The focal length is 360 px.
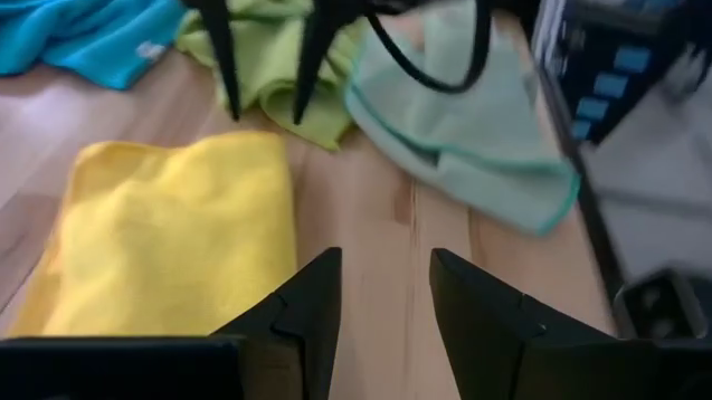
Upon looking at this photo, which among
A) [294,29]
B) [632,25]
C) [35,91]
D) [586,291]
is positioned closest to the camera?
[586,291]

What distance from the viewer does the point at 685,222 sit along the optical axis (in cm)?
145.3

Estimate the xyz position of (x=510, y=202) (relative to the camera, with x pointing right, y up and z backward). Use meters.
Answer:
(0.113, -0.002, -0.264)

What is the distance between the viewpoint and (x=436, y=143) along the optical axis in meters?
0.28

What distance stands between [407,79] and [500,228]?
15.3 centimetres

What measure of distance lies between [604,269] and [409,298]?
0.15 m

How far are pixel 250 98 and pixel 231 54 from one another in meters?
0.10

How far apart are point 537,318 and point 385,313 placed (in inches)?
6.41

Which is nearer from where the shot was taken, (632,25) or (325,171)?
(325,171)

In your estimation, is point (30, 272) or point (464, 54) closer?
point (30, 272)

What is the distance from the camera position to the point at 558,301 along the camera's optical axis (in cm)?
23.7

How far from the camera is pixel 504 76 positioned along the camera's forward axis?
303mm

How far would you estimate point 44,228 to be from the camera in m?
0.22

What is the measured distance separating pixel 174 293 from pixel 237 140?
11.3 cm

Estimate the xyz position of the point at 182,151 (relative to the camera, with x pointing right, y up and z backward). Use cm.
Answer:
(-12.1, 3.4, -25.2)

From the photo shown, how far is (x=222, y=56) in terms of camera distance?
0.20 meters

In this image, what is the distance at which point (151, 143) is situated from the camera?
0.28 m

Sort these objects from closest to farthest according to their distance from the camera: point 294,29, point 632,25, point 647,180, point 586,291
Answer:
1. point 586,291
2. point 294,29
3. point 632,25
4. point 647,180

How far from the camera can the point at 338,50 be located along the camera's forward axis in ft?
1.15

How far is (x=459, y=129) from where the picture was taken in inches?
11.29

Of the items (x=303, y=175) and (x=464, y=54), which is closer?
(x=303, y=175)

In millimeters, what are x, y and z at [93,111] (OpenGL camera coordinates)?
(-209, 71, -288)

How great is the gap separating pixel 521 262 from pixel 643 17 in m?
0.46
